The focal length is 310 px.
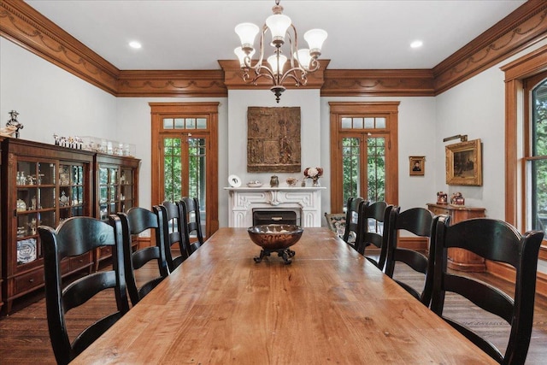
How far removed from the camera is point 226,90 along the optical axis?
16.9 feet

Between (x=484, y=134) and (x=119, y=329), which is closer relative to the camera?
(x=119, y=329)

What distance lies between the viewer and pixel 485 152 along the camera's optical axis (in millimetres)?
4020

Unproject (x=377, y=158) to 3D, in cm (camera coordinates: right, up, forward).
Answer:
(176, 41, 524)

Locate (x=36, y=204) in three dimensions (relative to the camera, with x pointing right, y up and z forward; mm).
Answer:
(-2356, -221, 3066)

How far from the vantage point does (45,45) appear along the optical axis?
11.6ft

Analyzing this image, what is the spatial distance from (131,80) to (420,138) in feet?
16.2

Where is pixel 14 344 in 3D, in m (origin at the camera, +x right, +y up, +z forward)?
(-1.85, -1.16, 2.21)

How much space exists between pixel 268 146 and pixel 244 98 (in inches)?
33.6

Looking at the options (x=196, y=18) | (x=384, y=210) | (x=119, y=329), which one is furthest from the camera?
(x=196, y=18)

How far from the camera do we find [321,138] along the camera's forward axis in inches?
203

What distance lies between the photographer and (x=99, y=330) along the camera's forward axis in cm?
117

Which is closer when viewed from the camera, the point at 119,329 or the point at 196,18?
the point at 119,329

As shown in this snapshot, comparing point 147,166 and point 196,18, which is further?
point 147,166

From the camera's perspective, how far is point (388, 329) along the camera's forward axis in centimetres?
86

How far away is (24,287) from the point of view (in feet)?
9.27

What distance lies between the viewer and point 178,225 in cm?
236

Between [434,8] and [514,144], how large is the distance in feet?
5.84

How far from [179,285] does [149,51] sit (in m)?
4.07

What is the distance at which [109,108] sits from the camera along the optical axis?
16.4 feet

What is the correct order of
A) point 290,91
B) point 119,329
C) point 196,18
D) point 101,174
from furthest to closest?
point 290,91 → point 101,174 → point 196,18 → point 119,329

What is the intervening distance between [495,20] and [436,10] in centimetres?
84

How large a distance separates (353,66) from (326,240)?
12.0 ft
